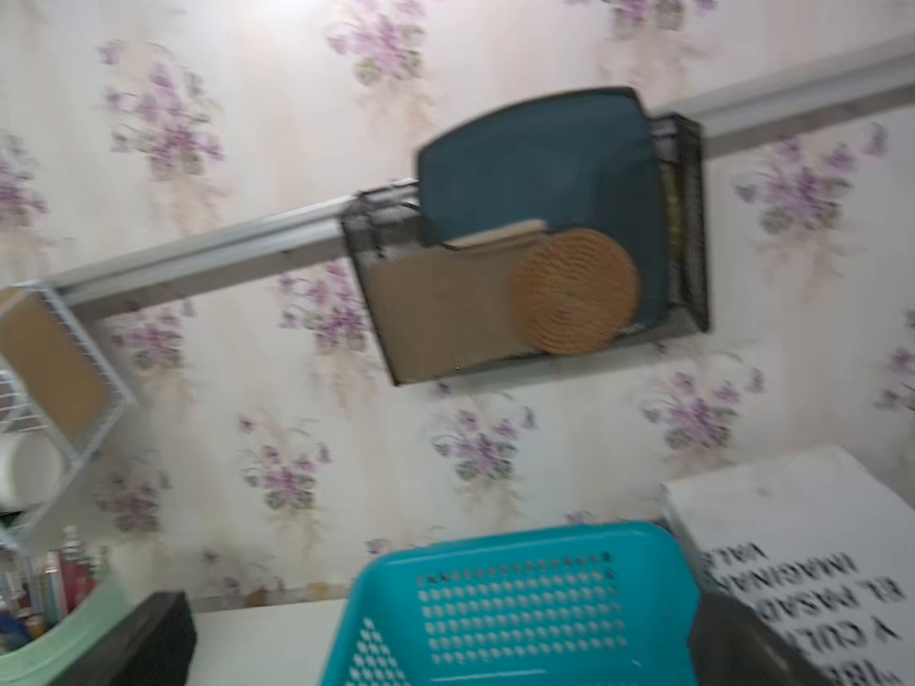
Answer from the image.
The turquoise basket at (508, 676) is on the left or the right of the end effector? right
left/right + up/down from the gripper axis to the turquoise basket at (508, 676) right 63 mm and down 369 mm
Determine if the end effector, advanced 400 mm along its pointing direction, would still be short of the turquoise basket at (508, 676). no
